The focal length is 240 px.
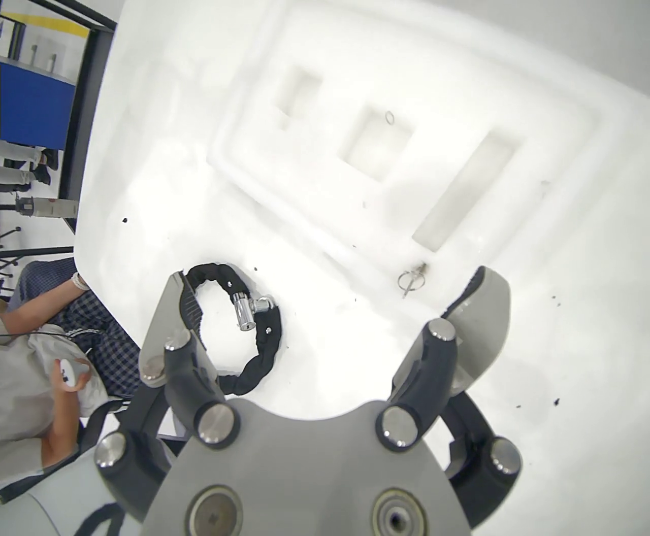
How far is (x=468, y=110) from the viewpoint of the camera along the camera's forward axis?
17.4 cm

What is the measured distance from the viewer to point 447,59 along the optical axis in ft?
0.57

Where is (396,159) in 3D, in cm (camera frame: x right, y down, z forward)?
(6.6, -8.2, 19.7)

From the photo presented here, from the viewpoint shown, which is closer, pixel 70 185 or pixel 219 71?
pixel 219 71

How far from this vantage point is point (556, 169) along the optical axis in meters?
0.15

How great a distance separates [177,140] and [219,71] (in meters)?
0.11

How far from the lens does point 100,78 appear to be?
2.444ft

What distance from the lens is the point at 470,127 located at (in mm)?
175

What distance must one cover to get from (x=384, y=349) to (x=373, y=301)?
0.177 feet

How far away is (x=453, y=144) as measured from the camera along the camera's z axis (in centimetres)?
18.1

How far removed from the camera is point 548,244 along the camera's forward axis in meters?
0.16

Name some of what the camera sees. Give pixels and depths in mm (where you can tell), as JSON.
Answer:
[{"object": "foam tray", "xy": [314, 193], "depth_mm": 267}, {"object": "small key", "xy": [413, 277], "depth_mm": 196}, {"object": "cylinder", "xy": [244, 312], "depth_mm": 279}, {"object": "small metal ring", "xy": [389, 117]}]

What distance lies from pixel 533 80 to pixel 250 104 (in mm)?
276

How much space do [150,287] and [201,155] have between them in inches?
9.54

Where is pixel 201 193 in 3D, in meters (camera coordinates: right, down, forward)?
(-0.160, -0.091, 0.334)

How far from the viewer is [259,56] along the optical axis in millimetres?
272

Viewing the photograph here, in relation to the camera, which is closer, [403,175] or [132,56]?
[403,175]
